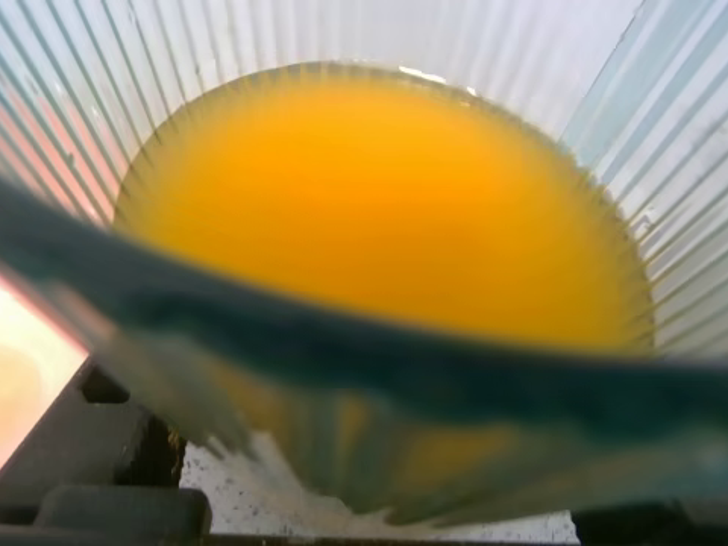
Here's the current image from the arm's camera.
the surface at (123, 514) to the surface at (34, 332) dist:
21 centimeters
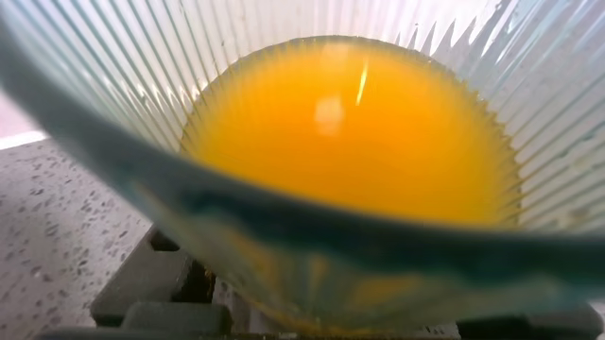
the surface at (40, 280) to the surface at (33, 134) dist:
8 centimeters
